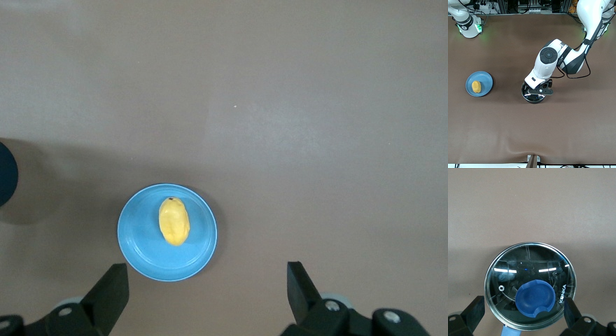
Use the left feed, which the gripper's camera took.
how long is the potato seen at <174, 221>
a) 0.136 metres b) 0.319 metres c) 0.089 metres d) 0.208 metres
c) 0.089 metres
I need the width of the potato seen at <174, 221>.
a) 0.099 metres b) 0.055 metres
b) 0.055 metres
